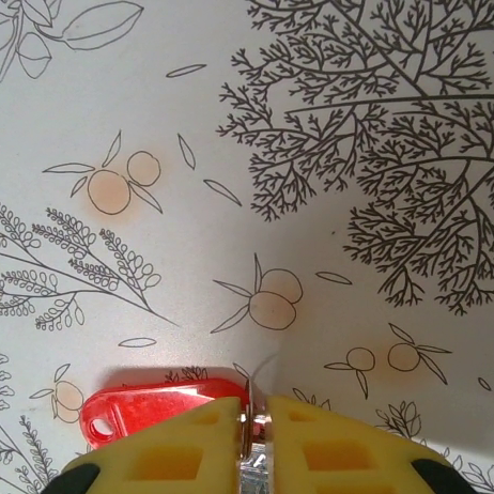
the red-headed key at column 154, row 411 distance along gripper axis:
12 mm
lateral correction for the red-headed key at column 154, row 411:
left
